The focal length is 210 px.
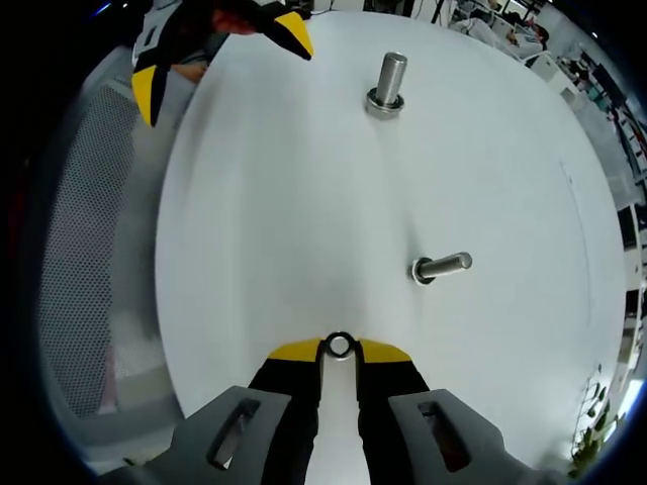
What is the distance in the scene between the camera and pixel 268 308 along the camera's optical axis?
0.14 m

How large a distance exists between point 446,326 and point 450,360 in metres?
0.03

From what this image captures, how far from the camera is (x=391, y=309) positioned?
14.2 cm

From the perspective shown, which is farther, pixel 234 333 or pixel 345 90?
pixel 345 90

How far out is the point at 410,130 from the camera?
0.17m

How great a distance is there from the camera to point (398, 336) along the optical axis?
13.8cm

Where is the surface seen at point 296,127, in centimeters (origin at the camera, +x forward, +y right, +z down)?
(17.2, -3.1, -10.8)

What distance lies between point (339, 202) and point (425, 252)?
74 mm

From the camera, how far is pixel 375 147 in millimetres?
167

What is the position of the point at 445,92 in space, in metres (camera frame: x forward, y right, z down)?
(0.190, 0.144, -0.196)

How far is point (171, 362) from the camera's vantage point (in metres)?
0.13

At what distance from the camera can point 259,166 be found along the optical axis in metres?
0.16

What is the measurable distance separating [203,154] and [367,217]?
6.54 inches

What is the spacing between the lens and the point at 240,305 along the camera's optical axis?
0.466ft

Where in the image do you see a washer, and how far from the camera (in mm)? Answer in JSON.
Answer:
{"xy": [341, 346], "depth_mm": 126}

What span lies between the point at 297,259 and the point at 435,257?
0.335 ft

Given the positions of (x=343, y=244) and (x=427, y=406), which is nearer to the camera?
(x=427, y=406)

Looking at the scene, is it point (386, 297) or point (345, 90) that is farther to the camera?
point (345, 90)
